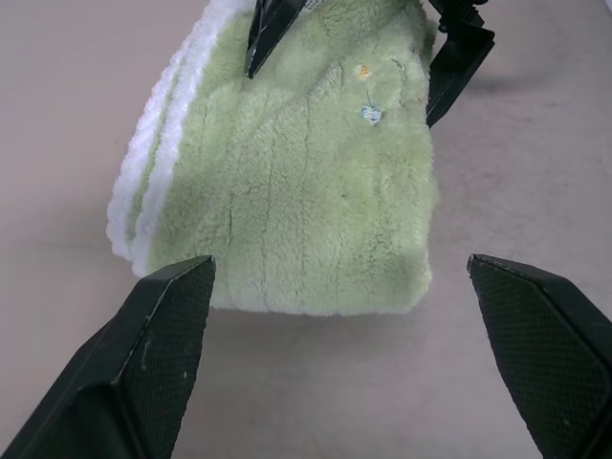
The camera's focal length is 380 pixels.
Between point x=325, y=261 and point x=596, y=214, what's the distance? Use cm. Answer in JSON. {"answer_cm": 13.8}
In this picture, how far from the camera is point x=472, y=115? Use cm. Answer in JSON. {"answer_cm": 20.0}
please estimate depth for point x=596, y=214
Use cm. Answer in JSON. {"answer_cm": 17.4}
Guess how far point x=540, y=392 is from the lens. Use cm. Answer in JSON. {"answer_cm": 7.2}
Could you figure out which of point x=236, y=20 and point x=325, y=261 is farther away? Answer in JSON. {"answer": "point x=236, y=20"}
Range to point x=350, y=169? Use cm. Answer in JSON. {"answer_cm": 13.4}
i need the depth for point x=199, y=316
Use cm. Answer in JSON. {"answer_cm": 9.0}
